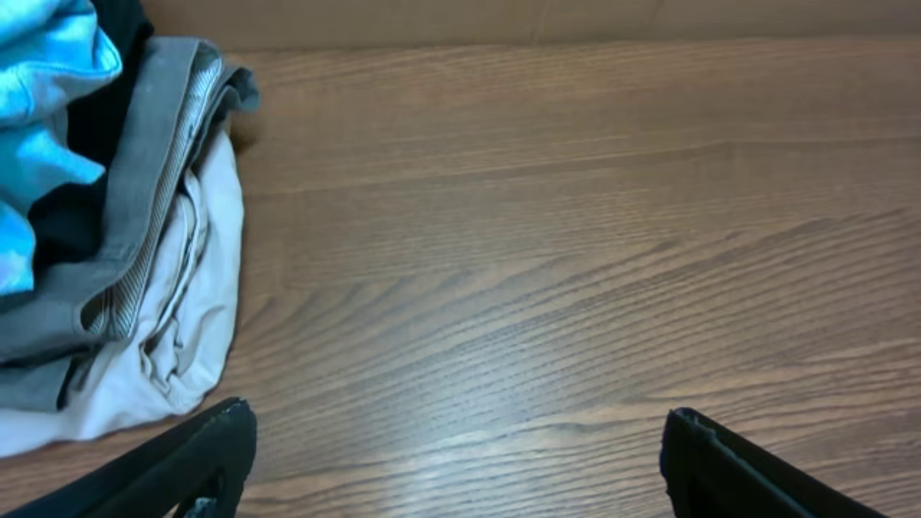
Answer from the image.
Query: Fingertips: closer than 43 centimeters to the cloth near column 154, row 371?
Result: Yes.
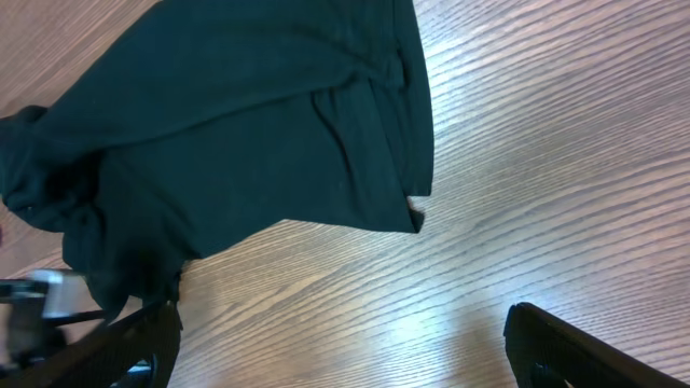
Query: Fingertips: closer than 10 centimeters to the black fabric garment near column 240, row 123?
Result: No.
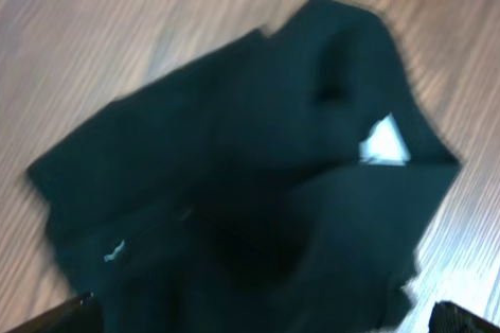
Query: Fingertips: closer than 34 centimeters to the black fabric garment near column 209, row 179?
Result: Yes.
